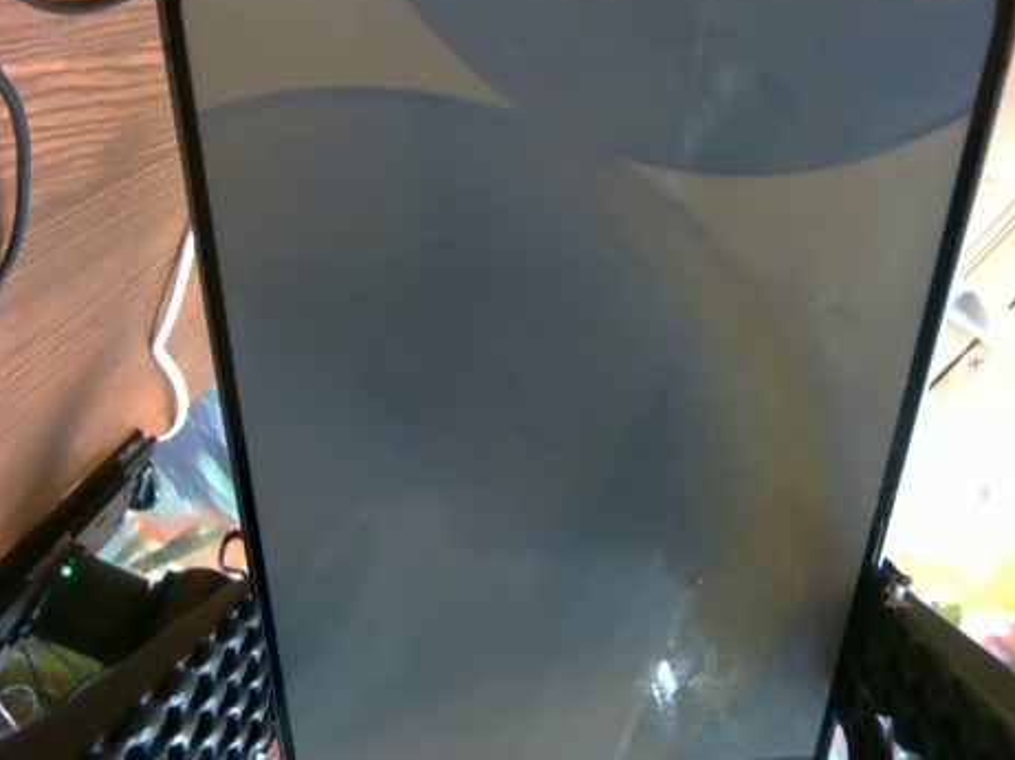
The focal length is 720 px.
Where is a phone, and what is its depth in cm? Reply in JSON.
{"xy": [582, 188], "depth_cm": 7.0}
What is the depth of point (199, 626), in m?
0.078
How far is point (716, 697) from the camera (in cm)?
9.2
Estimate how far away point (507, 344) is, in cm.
7.6
